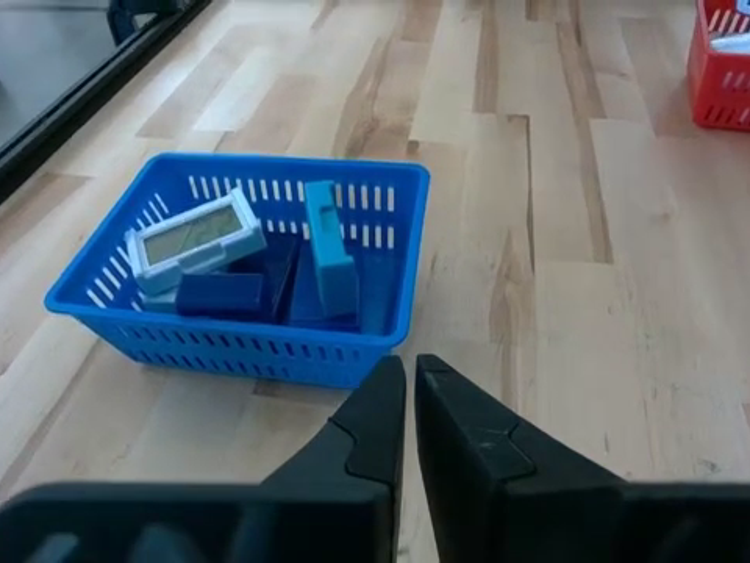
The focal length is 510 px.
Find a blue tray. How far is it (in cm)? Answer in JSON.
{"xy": [299, 354], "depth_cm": 21.0}
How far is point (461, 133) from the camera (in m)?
0.377
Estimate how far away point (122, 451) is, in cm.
22.7
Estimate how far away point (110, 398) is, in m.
0.246
